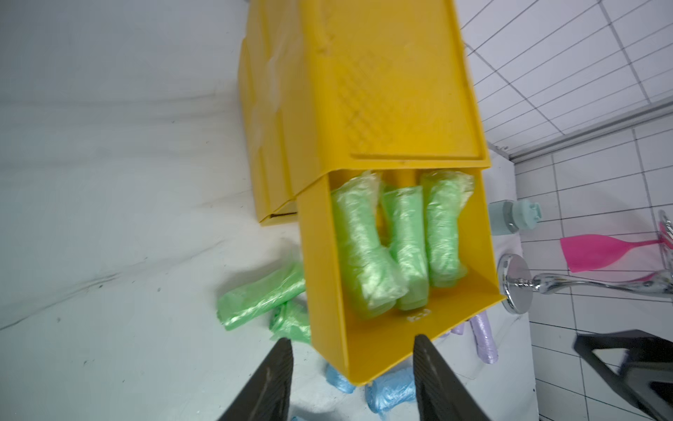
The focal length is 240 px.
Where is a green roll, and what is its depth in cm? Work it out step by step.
Location: (253, 299)
Edges: (255, 281), (269, 309)
Size in pixels = √((269 - 255)² + (309 - 281)²) = 31 px
True size ≈ 3.7 cm
Depth = focal length · true size / size in pixels = 240 · 3.7 / 31 = 28.6 cm
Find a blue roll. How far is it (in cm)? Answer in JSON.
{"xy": [391, 391], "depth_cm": 35.2}
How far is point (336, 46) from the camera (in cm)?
15.2
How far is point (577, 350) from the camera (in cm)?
22.8
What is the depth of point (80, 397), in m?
0.21
